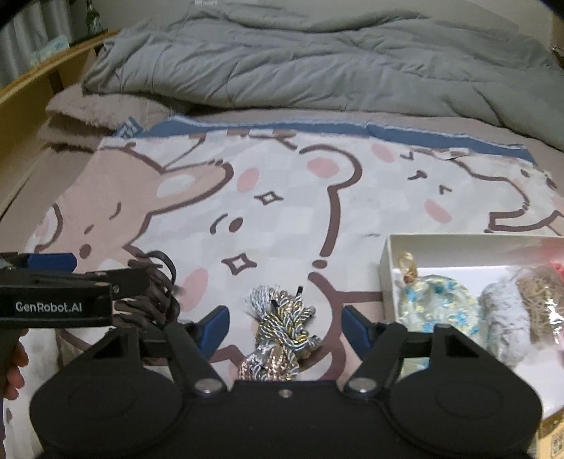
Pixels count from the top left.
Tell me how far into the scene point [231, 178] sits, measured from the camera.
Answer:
~35.7 centimeters
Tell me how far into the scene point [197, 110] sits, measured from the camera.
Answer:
~60.0 centimeters
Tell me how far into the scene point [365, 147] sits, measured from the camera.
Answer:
~38.3 centimeters
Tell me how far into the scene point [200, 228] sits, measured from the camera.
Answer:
~30.5 centimeters
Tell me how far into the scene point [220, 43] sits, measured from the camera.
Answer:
~52.4 centimeters
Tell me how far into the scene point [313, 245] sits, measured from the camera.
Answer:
~27.9 centimeters
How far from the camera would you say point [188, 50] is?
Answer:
~47.9 centimeters
